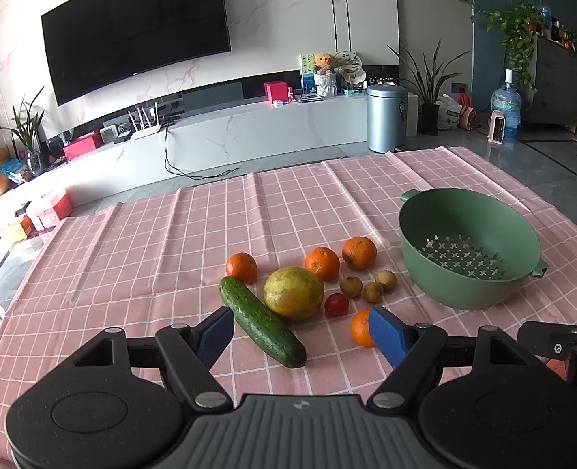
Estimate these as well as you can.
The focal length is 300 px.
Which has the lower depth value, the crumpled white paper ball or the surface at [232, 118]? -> Not in frame
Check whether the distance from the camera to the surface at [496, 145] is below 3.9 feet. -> No
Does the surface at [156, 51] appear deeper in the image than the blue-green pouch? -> No blue-green pouch in view
